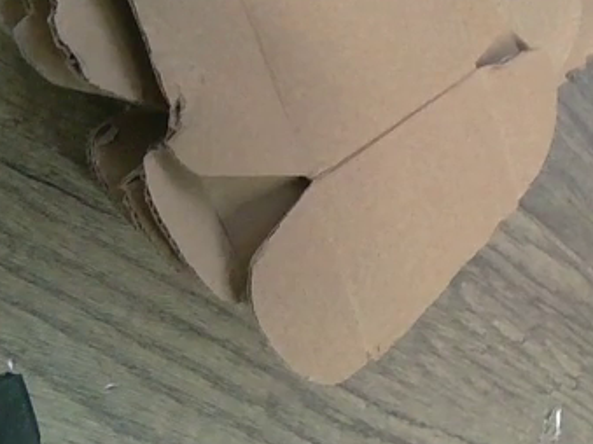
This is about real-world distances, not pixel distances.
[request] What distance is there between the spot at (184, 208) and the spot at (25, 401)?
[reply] 0.063 m
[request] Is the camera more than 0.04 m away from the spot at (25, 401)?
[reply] Yes
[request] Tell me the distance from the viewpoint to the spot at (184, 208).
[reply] 0.154 m
